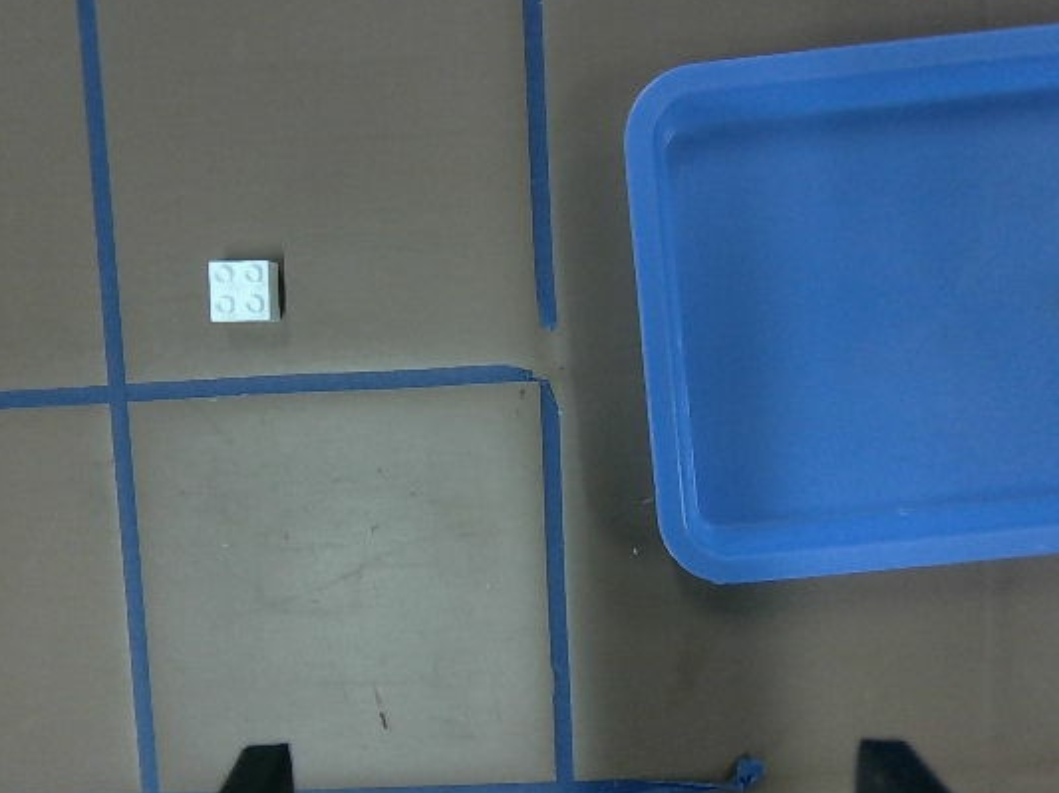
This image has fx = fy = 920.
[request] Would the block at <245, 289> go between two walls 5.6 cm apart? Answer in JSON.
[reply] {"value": true}
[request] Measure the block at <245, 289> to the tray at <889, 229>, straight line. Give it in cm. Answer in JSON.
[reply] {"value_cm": 34.7}
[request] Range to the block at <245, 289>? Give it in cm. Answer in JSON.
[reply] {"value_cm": 49.7}
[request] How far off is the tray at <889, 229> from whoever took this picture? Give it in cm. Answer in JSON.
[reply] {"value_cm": 49.3}
